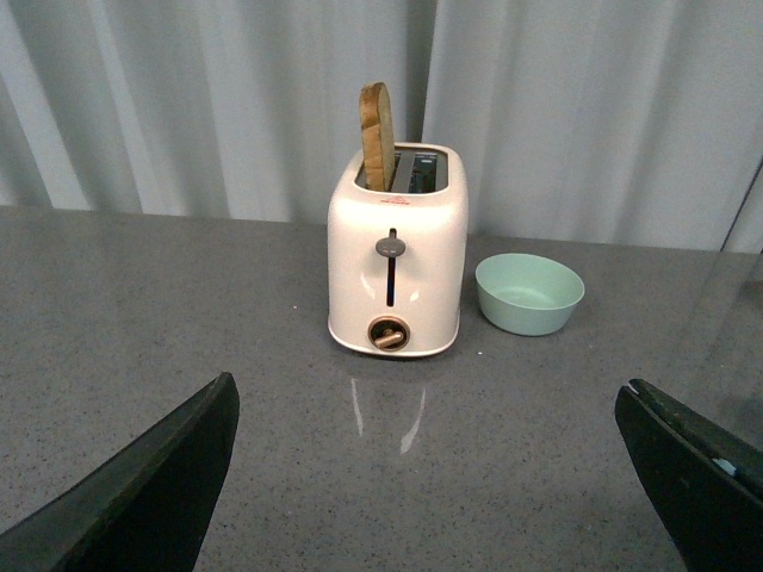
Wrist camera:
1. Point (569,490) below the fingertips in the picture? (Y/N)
Y.
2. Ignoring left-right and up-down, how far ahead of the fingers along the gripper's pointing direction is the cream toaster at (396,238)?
11.0in.
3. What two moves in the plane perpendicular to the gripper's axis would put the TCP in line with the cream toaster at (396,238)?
Right 0.2in and down 3.4in.
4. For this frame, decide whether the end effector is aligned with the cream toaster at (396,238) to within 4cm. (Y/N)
N.
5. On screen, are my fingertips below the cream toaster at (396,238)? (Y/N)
Y.
